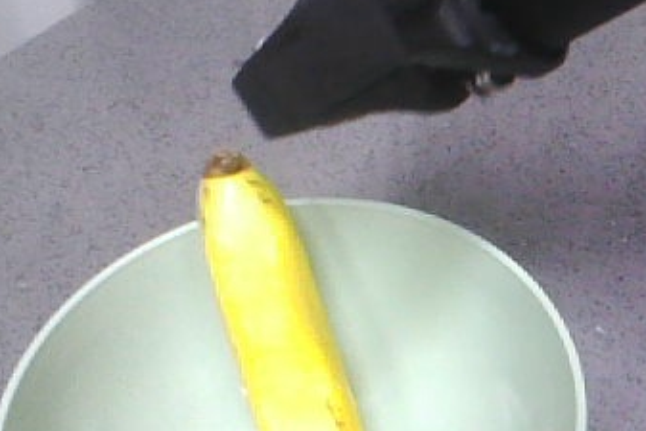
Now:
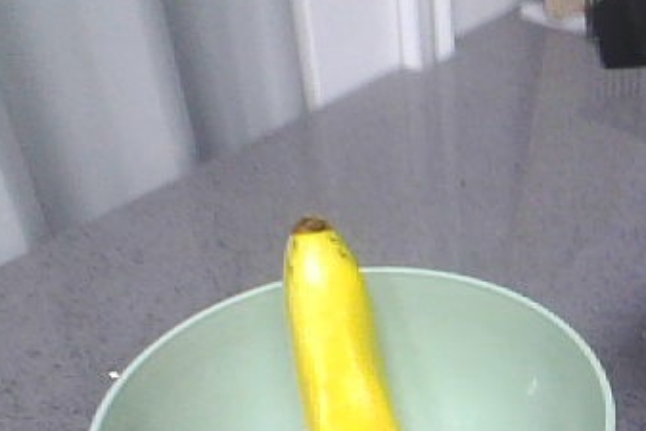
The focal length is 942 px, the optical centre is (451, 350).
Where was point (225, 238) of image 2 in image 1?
[138, 97]
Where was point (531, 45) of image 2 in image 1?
out of view
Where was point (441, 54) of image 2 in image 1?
out of view
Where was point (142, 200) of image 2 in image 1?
[37, 43]
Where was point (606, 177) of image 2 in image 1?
hidden
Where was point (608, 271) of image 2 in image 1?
[574, 138]
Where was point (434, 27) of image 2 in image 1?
out of view
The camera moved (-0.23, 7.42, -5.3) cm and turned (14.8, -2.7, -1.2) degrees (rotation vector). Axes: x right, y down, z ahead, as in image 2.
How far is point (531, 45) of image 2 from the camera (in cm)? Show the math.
In image 1: out of view, so can't triangulate
Depth ≈ 93.2 cm
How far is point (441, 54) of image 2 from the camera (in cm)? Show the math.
In image 1: out of view, so can't triangulate
Depth ≈ 91.1 cm
